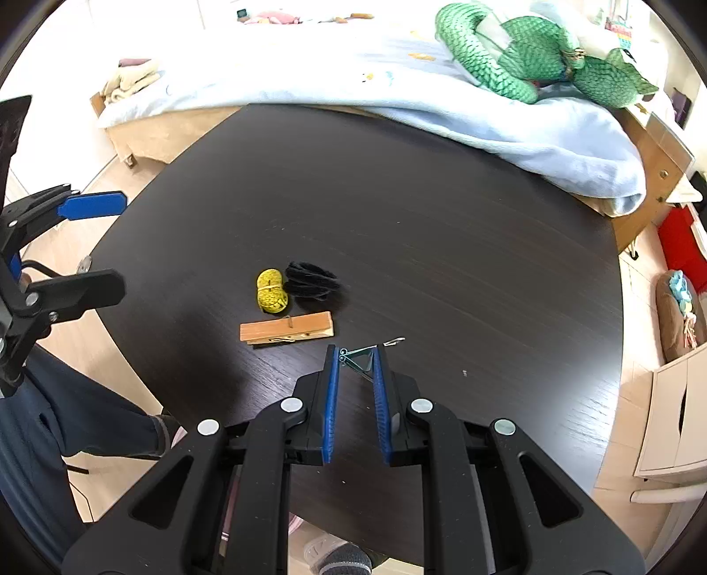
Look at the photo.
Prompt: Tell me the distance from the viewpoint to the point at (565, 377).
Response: 14.8 cm

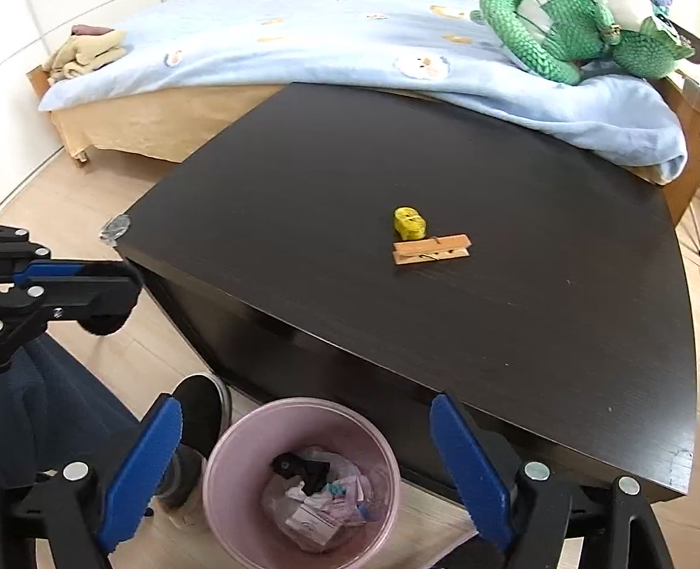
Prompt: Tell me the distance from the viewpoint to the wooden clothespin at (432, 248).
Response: 26.8 cm

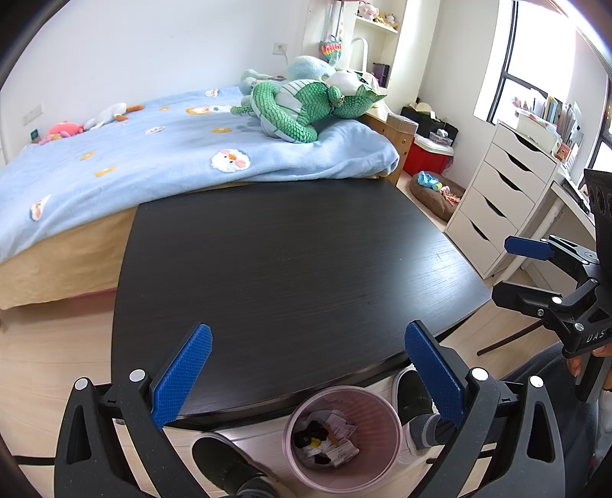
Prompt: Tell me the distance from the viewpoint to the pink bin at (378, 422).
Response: 37.9 cm

